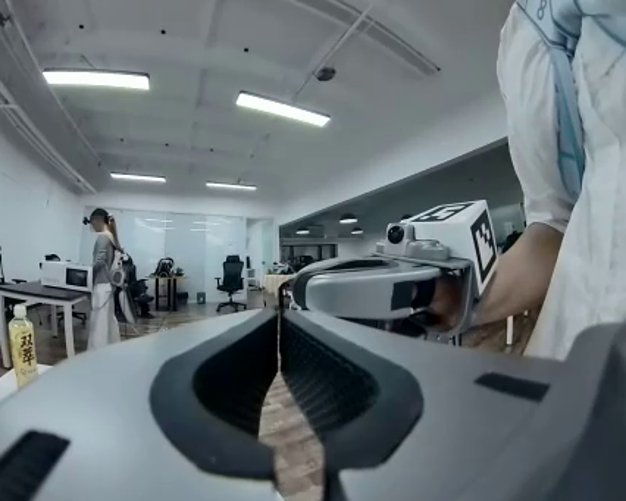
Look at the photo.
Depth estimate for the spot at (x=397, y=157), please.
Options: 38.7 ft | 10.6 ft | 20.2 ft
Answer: 10.6 ft
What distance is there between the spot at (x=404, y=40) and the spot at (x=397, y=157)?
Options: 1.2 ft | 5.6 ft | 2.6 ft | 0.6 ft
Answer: 5.6 ft
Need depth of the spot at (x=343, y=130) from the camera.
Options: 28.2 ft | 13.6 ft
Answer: 13.6 ft
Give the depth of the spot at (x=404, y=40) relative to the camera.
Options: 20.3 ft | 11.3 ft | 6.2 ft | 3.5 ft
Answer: 6.2 ft
